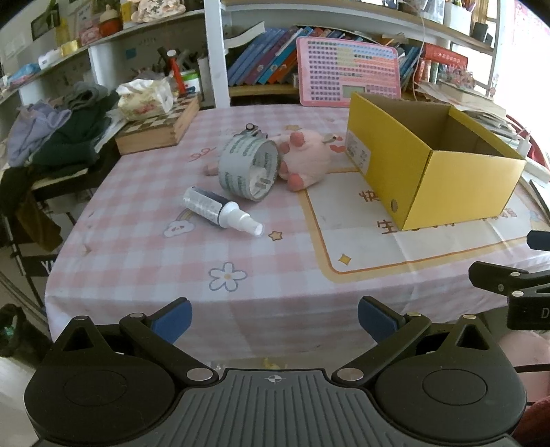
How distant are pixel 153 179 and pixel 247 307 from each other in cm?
29.2

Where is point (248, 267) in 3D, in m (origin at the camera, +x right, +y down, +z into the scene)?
(-0.029, 0.032, 0.269)

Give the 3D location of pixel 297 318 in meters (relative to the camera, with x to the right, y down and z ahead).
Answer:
(0.023, 0.085, 0.260)

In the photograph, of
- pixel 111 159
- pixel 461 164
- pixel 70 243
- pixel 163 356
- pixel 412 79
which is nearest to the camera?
pixel 163 356

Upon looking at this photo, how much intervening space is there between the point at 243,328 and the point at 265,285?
5.7cm

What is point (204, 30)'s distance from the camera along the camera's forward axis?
0.663 meters

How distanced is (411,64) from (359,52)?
0.708ft

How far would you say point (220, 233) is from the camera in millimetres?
304

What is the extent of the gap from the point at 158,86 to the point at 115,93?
179 millimetres

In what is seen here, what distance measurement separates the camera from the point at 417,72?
2.079 ft

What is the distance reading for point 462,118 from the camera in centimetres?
36.3

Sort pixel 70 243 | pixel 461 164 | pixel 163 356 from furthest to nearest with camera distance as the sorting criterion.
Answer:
1. pixel 70 243
2. pixel 461 164
3. pixel 163 356

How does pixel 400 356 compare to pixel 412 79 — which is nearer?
pixel 400 356

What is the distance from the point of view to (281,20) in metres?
0.642

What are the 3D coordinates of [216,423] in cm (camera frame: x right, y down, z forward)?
(-1.3, 4.0, 4.3)

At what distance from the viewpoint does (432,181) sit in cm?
24.4

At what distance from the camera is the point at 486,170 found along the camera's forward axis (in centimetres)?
23.0

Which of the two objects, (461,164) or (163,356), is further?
(461,164)

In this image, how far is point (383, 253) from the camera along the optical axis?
0.277m

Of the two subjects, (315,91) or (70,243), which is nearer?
(70,243)

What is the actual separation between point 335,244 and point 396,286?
0.084 metres

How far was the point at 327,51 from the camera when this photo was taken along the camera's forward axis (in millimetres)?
569

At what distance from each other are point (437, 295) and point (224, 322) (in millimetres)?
254
